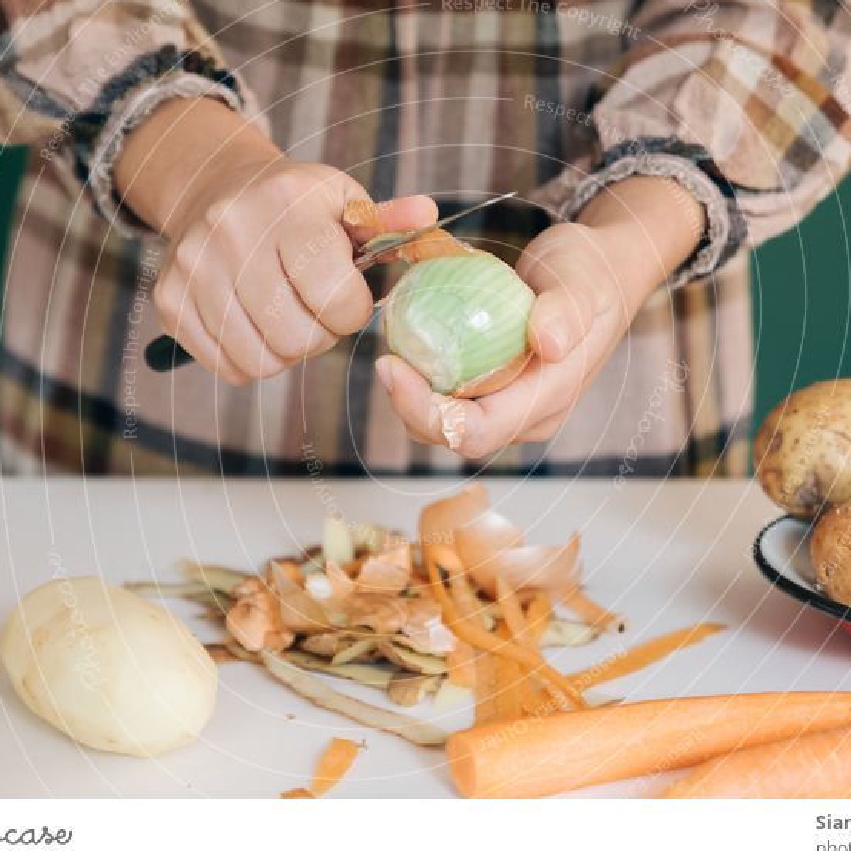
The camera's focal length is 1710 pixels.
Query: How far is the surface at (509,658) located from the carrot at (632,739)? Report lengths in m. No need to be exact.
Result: 0.09m
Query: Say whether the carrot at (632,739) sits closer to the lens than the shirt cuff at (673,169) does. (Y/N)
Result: Y
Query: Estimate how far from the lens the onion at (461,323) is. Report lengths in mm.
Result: 666mm
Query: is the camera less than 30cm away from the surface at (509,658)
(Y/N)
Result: N
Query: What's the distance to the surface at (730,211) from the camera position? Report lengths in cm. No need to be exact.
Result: 92cm
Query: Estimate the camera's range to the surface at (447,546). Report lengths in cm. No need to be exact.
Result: 81cm
